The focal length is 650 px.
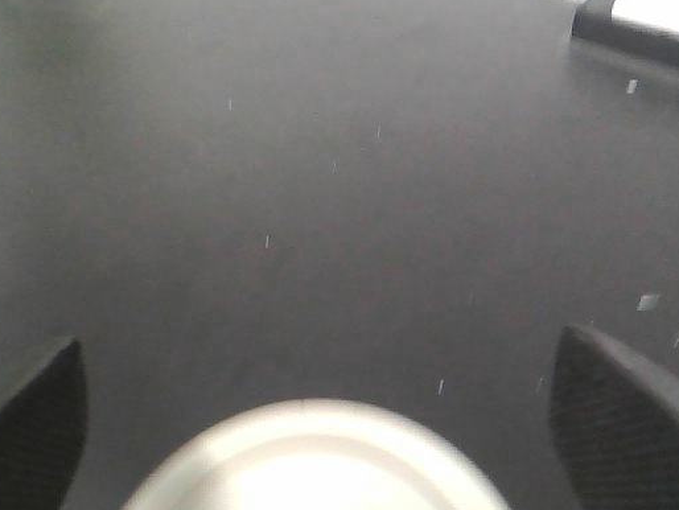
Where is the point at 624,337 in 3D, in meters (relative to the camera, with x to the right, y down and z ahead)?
(0.116, 0.034, 0.276)

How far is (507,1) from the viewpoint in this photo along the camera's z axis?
2.046ft

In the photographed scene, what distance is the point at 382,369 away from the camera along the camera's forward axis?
264mm

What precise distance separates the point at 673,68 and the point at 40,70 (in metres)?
0.483

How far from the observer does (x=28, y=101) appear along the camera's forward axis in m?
0.469

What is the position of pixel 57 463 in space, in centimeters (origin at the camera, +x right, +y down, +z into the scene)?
(-4.4, 3.3, 10.5)

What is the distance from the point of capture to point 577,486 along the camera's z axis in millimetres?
104

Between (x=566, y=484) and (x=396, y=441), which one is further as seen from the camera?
(x=566, y=484)

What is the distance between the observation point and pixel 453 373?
262mm

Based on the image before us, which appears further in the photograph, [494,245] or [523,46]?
[523,46]

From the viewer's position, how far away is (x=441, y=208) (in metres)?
0.352

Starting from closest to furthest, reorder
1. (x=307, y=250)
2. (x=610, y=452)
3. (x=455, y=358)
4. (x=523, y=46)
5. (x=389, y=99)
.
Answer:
(x=610, y=452) → (x=455, y=358) → (x=307, y=250) → (x=389, y=99) → (x=523, y=46)

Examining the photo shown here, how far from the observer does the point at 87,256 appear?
323 millimetres

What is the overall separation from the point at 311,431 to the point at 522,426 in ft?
0.428

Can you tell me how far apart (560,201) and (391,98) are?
15.7 cm

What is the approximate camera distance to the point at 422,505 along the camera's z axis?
11.8 cm

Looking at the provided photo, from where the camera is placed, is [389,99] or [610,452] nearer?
[610,452]

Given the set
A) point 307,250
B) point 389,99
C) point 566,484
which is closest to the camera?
point 566,484

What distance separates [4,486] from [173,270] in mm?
226

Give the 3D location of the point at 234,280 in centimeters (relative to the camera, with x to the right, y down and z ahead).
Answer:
(-4.9, 1.2, 30.7)

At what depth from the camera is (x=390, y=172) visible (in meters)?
0.382

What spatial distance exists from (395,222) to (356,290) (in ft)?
0.186

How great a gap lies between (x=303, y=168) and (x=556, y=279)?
0.520ft
